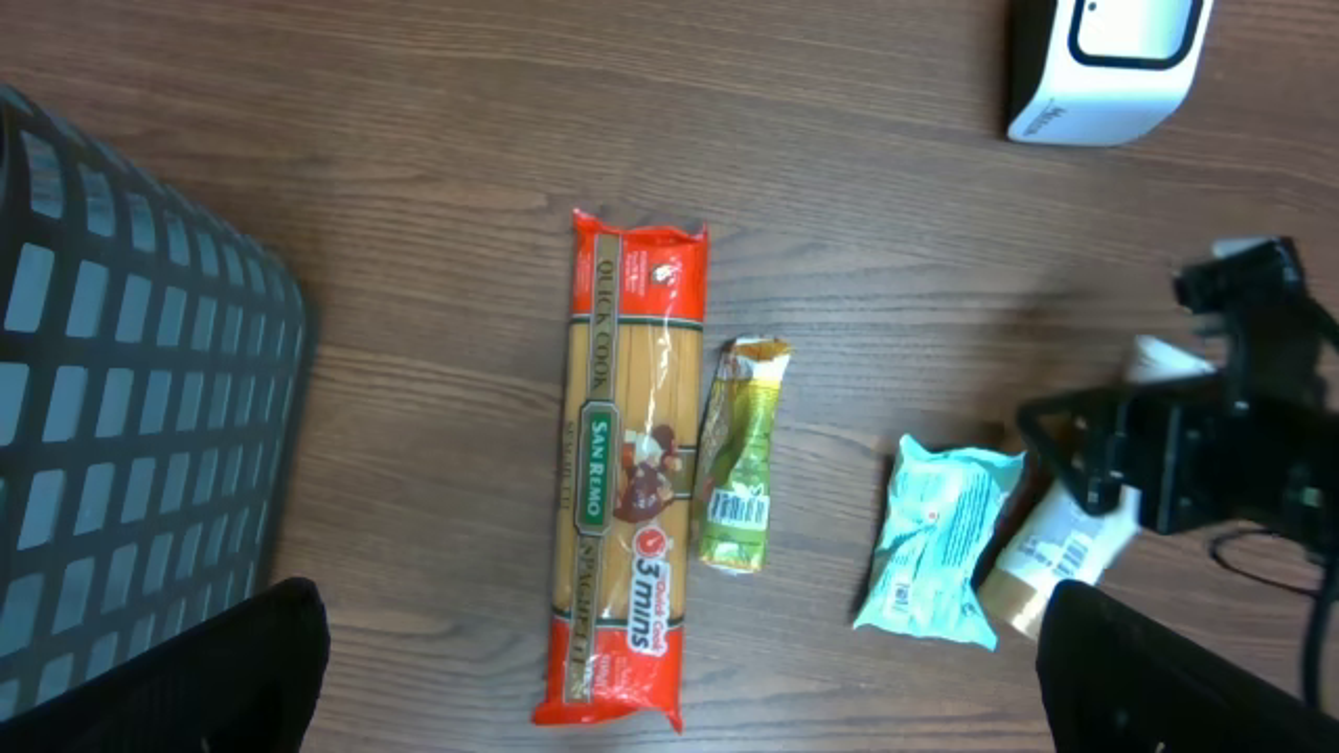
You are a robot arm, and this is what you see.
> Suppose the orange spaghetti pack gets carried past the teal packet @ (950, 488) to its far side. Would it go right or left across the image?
Right
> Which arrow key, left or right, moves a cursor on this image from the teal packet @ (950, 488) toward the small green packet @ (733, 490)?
Left
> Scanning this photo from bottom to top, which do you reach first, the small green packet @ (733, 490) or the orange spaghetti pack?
The small green packet
